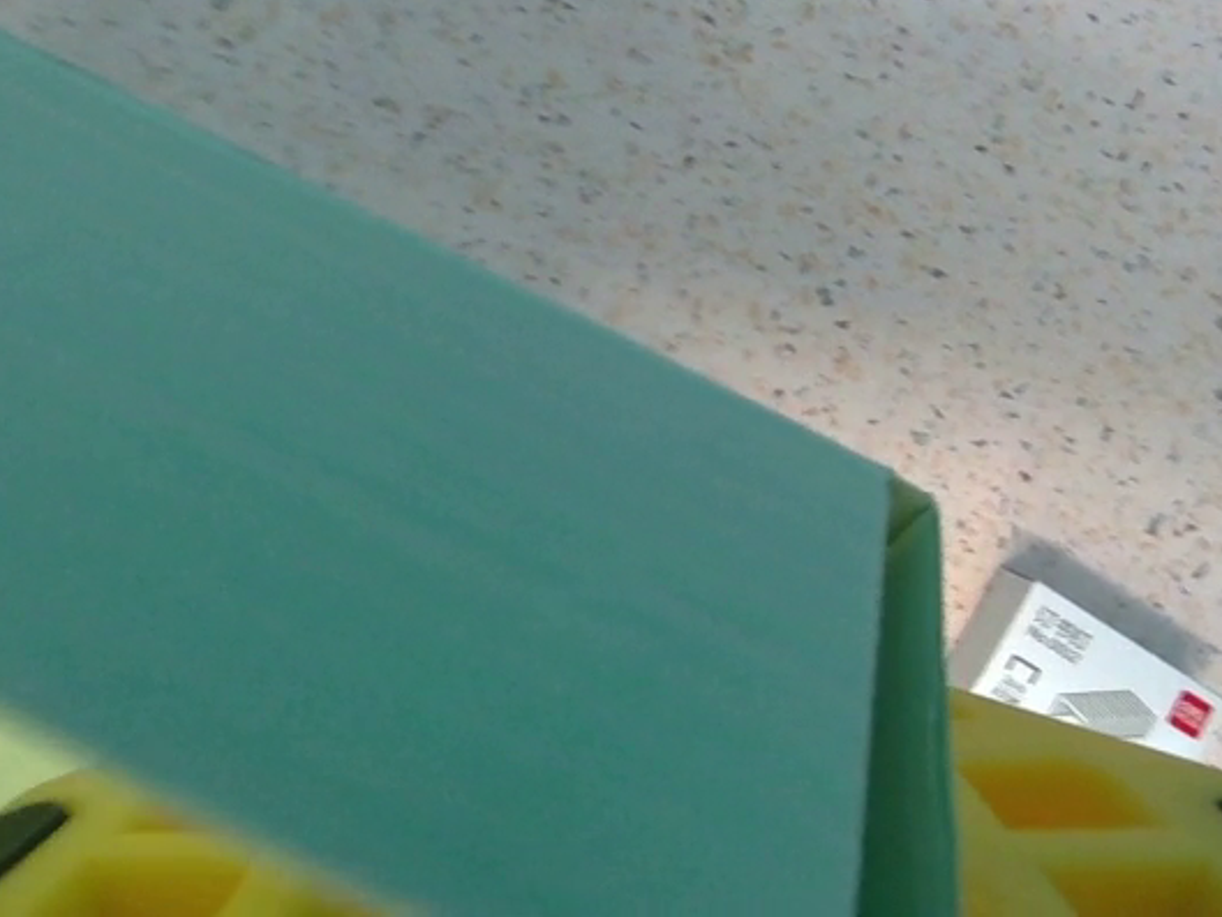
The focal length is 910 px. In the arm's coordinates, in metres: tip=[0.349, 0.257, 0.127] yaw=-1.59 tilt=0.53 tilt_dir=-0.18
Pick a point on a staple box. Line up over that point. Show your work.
Staple box: at (1091, 664)
Going straight down, the gripper lands at: (633, 707)
Error right in the image ~ 0.111 m
Error up in the image ~ -0.025 m (measured in the arm's xy plane; from this camera angle, the point appears above the landing spot)
Image right, in the arm's axes = (cos(yaw), sin(yaw)) = (cos(-1.59), sin(-1.59)) = (-0.019, -1.000)
Image up, in the arm's axes = (-sin(yaw), cos(yaw)) = (1.000, -0.019)
Move = error right * image right + error up * image up = 0.111 * (-0.019, -1.000) + (-0.025) * (1.000, -0.019) = (-0.027, -0.111) m
Target = tip + move = (0.349, 0.257) + (-0.027, -0.111) = (0.322, 0.146) m
Length of the move = sqrt((-0.027)**2 + (-0.111)**2) = 0.114 m
Lined up before moving (within 0.02 m)? 0.114 >= 0.02, so no
